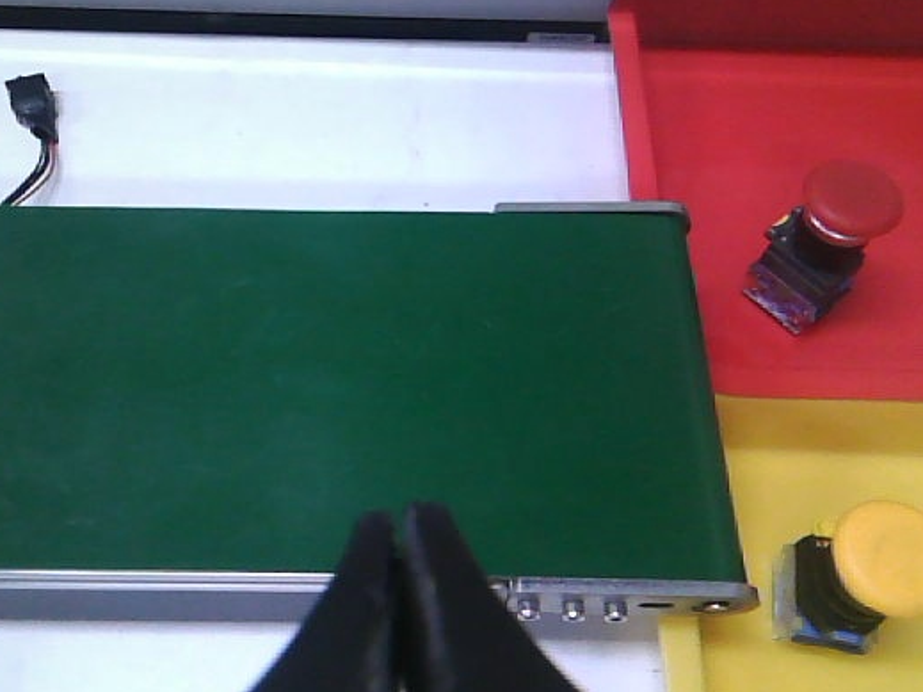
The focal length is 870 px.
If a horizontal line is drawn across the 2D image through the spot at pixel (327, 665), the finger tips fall above it.
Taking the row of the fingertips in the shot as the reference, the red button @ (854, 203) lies above it.
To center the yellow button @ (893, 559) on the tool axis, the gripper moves 15.2 centimeters right and 9.1 centimeters down.
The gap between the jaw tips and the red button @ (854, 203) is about 30.3 centimeters.
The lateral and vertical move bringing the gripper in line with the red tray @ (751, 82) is 18.9 centimeters right and 3.2 centimeters up.
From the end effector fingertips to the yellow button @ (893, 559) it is 22.4 centimeters.
